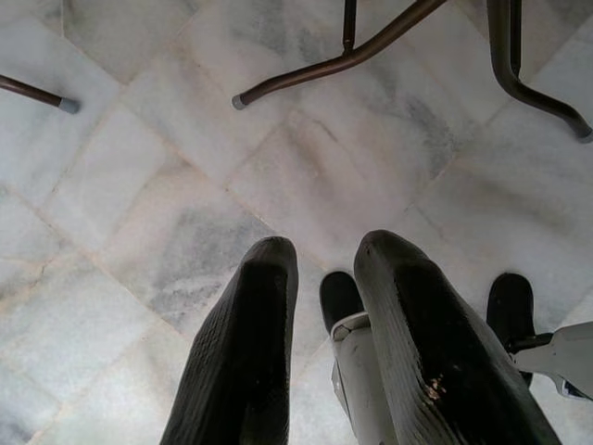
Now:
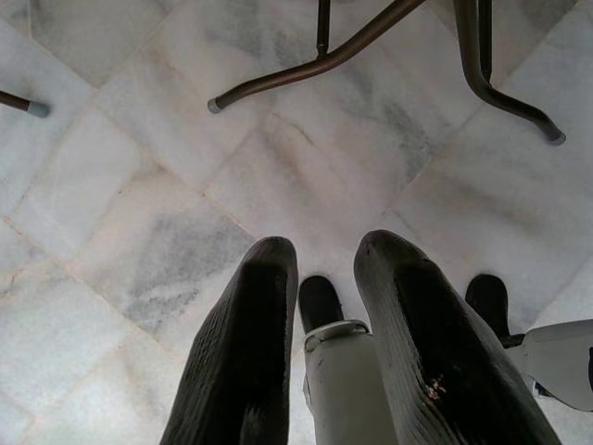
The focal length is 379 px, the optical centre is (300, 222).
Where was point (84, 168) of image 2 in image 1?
[112, 162]
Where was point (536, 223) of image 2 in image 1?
[564, 222]
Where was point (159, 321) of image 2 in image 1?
[182, 313]
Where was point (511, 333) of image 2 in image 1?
[537, 332]
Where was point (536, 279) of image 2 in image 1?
[563, 279]
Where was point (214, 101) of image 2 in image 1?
[238, 97]
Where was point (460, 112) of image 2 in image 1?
[486, 109]
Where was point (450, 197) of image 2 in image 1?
[474, 194]
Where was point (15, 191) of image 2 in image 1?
[46, 184]
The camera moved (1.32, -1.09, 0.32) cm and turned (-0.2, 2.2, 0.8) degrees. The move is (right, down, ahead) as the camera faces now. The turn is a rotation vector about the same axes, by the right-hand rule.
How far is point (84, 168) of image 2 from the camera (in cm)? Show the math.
Match in image 1: (112, 162)
Lens distortion: small
Corrected for the turn = (112, 162) rotated by (0.2, -2.2, -0.8) degrees = (93, 162)
Parallax in x = 93 - 84 = 9 px, too small to triangulate
Depth by eye ≈ 70.2 cm
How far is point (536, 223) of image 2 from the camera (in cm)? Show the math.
Match in image 1: (564, 222)
Lens distortion: small
Corrected for the turn = (564, 222) rotated by (0.2, -2.2, -0.8) degrees = (543, 217)
Parallax in x = 543 - 536 = 7 px, too small to triangulate
Depth by eye ≈ 68.3 cm
